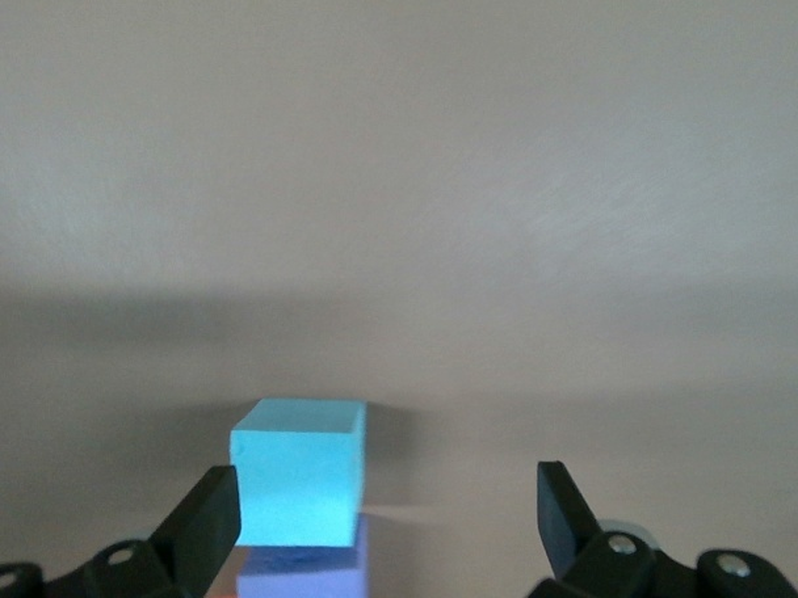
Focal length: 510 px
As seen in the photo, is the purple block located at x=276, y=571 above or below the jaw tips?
In the photo, the purple block located at x=276, y=571 is below the jaw tips.
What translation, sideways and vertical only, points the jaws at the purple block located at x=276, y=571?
Move the gripper 6.2 cm to the left and 9.5 cm down.
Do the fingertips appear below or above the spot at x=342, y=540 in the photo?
The fingertips appear above the spot at x=342, y=540 in the photo.
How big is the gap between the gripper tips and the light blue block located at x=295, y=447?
approx 9.7 cm
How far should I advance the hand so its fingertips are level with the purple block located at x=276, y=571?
8.1 cm in the pointing direction.
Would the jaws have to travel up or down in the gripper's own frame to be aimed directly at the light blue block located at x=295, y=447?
To aim directly at the light blue block located at x=295, y=447, the end effector must shift, in its own frame, down.
